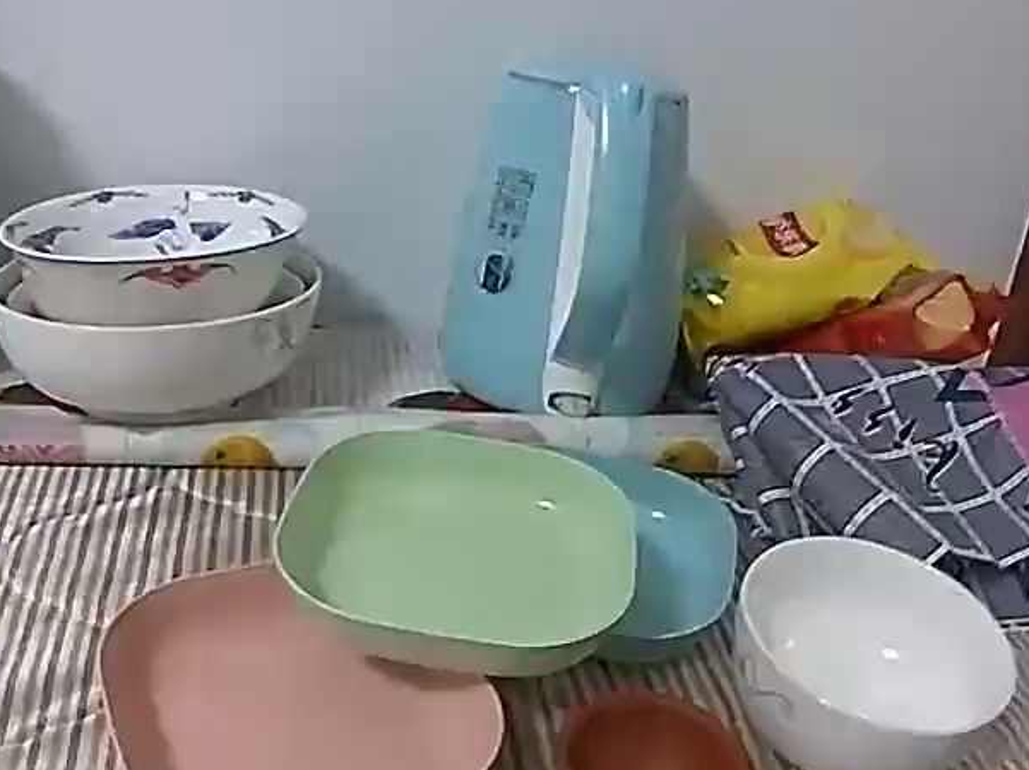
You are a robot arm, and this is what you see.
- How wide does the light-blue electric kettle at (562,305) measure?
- 132 mm
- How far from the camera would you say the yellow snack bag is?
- 660 mm
